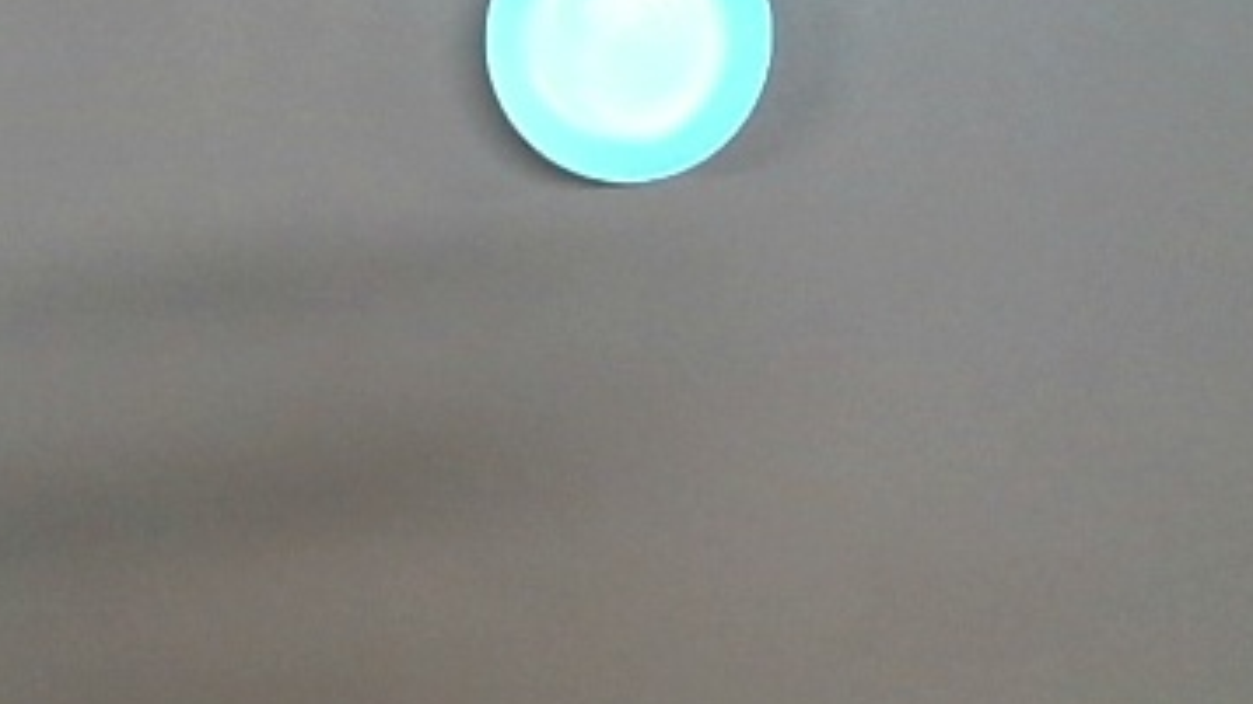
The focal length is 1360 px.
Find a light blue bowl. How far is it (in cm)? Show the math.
Location: (628, 22)
Endpoints: (488, 36), (771, 36)
Apparent size = 771 - 488 = 283 px
True size ~ 12.3 cm
Distance = focal length * true size / apparent size = 1360 * 12.3 / 283 = 59.1 cm
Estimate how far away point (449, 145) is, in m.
0.620
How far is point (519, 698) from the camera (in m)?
0.675
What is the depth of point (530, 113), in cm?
60.2
